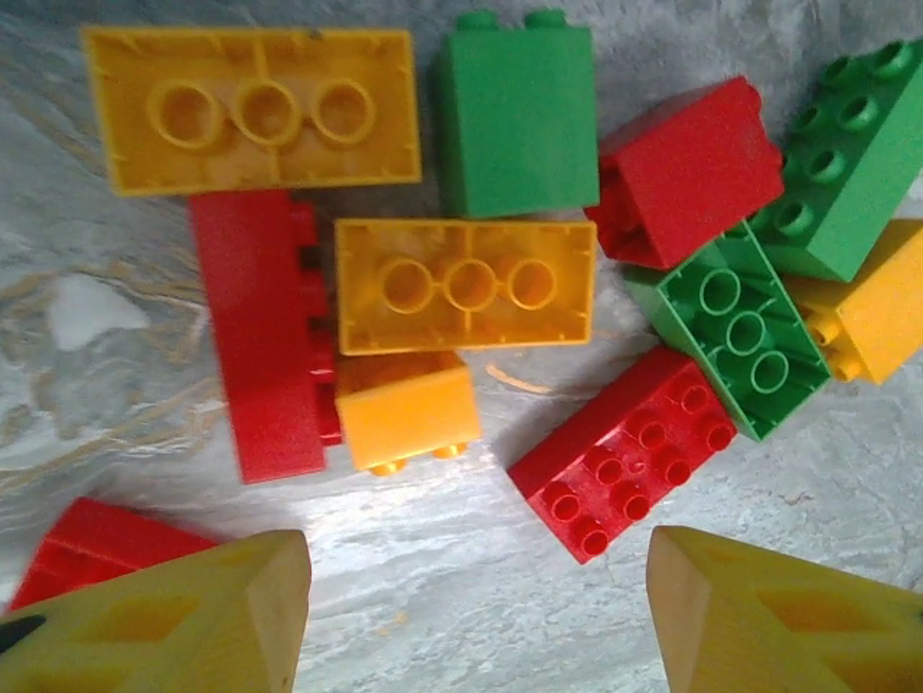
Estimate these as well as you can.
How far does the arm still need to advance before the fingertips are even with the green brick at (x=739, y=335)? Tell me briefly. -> About 8.5 centimetres.
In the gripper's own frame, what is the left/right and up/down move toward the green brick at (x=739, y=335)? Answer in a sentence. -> You'd go 7.8 centimetres right and 0.2 centimetres up.
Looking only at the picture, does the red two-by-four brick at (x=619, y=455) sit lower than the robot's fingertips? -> No.
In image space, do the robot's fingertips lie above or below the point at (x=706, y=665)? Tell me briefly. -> The robot's fingertips appear above the point at (x=706, y=665) in the image.
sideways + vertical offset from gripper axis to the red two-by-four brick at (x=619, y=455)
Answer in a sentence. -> You'd move 4.2 centimetres right and 2.8 centimetres down.
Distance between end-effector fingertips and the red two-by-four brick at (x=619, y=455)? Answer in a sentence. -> Distance is 8.4 centimetres.
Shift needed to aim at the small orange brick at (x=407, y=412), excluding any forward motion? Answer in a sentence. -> I'd say 1.6 centimetres left and 0.1 centimetres up.
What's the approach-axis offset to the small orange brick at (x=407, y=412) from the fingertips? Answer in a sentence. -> It's 4.4 centimetres.
